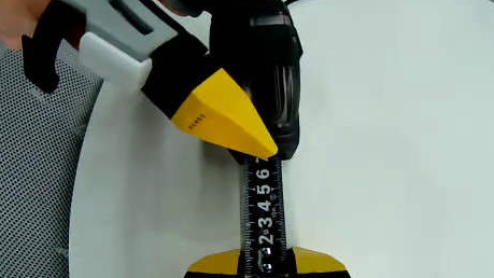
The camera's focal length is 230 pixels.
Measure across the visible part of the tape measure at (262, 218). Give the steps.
Actual size ≈ 2.3 cm
Endpoints: (242, 218), (284, 218)
Size in pixels = 284 − 242 = 42 px
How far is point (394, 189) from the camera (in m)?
0.14
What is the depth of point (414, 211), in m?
0.13
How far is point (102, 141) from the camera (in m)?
0.17
